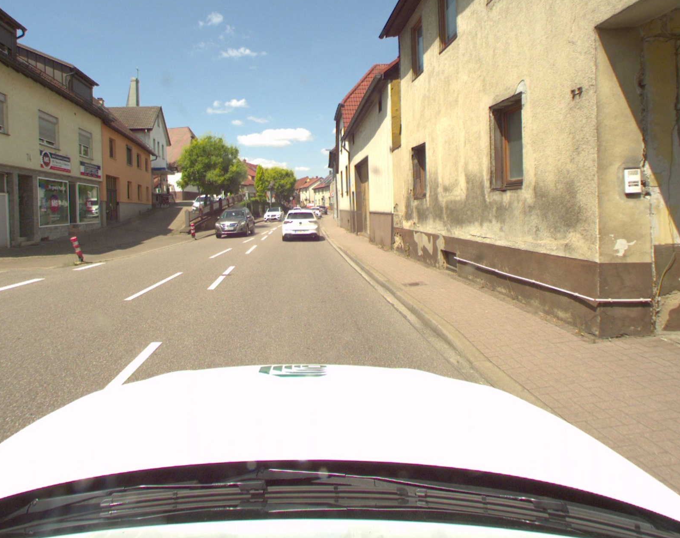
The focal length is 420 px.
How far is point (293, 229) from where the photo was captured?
59.6 feet

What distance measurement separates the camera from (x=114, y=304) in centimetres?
667

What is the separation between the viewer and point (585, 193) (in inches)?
179

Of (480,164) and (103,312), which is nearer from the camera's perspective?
(103,312)

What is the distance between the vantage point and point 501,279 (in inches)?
251

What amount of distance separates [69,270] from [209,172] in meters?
19.9

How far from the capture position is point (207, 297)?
7.16 meters

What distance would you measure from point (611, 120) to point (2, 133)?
18.4 metres

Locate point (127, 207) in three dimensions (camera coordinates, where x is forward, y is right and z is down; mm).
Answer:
(28580, -15711, -4343)

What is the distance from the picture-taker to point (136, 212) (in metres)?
30.9

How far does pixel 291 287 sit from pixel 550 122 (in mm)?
4999

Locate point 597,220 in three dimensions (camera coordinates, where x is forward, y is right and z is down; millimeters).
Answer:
(4475, 2515, -506)

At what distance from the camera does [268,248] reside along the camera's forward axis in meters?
15.7

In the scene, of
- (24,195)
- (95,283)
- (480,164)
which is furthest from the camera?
(24,195)

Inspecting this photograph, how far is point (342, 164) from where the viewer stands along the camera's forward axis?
26848 millimetres

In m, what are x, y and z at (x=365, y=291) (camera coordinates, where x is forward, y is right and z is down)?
(7.74, 0.41, 0.38)

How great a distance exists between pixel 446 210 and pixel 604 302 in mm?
3974

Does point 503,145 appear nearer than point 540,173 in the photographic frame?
No

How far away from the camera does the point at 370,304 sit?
6724mm

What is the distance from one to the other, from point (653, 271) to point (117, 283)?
8740 millimetres

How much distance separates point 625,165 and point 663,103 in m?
0.73

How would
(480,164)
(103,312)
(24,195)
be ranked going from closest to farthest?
(103,312), (480,164), (24,195)

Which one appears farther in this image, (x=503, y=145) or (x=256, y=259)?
(x=256, y=259)
